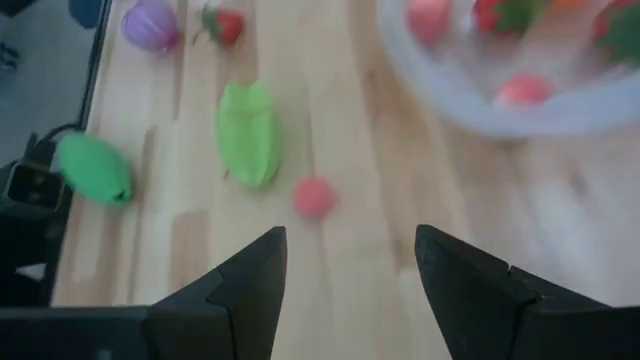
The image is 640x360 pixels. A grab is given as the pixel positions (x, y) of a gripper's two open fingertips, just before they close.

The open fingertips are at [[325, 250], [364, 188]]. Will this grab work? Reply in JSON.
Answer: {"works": false, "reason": "misses"}

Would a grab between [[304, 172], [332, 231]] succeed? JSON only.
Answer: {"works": true}

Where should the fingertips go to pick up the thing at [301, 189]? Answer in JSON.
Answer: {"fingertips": [[297, 228], [337, 171]]}

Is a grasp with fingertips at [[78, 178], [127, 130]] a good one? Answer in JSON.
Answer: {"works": true}

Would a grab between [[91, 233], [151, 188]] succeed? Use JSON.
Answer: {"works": false, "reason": "slips"}

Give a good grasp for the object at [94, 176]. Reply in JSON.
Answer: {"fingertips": [[88, 213], [125, 131]]}

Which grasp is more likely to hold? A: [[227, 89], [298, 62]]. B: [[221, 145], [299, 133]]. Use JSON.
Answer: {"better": "B", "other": "misses"}

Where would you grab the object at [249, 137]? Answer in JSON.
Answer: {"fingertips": [[264, 197], [280, 89]]}

